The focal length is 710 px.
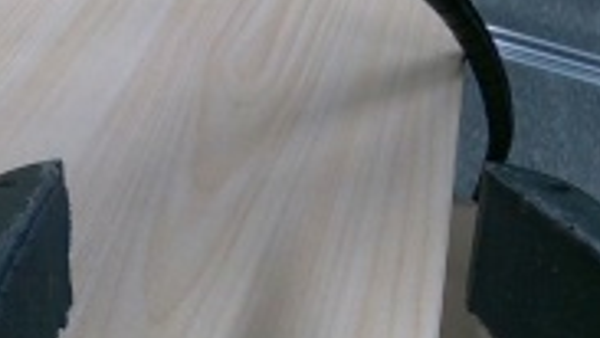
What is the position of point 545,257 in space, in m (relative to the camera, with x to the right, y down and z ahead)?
(0.030, 0.011, 0.092)

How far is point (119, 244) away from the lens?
0.181m

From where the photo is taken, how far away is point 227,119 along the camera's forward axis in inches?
8.63

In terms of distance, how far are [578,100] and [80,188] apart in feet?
3.999

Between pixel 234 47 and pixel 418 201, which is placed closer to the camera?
pixel 418 201

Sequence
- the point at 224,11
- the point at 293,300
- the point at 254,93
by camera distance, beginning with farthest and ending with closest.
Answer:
the point at 224,11 → the point at 254,93 → the point at 293,300

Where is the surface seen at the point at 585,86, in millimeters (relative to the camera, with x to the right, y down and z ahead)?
(490, -143, 1307)

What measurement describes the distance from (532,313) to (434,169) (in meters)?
0.128

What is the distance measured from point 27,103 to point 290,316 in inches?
4.02

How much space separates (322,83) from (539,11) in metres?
1.311

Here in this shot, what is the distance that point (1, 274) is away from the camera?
7.3 cm

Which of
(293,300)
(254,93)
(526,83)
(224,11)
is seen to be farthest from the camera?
(526,83)

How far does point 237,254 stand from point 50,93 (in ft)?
0.261

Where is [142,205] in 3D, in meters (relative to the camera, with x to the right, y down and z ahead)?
(-0.043, 0.010, 0.191)

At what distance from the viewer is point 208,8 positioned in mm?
254

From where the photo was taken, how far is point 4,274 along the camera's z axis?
74mm

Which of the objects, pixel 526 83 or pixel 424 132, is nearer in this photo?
pixel 424 132

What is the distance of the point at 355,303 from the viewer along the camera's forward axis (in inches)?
7.24

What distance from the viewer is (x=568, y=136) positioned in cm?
121.4

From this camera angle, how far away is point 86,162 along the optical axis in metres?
0.197

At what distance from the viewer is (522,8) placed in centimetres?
144.1

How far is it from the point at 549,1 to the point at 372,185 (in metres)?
1.380

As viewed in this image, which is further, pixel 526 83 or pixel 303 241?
pixel 526 83
